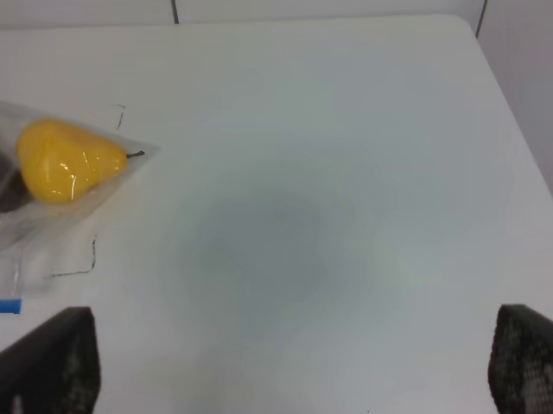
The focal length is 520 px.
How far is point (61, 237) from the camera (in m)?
0.47
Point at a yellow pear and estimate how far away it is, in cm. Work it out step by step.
Pixel: (67, 160)
Edges: (24, 179), (97, 134)
Size in pixels = sqrt((97 - 24)^2 + (179 - 134)^2) = 86 px
Physical size ≈ 7.6 cm
Depth = focal length * physical size / size in pixels = 520 * 7.6 / 86 = 46.0 cm
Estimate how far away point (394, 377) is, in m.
0.37
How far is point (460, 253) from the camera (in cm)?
43.4
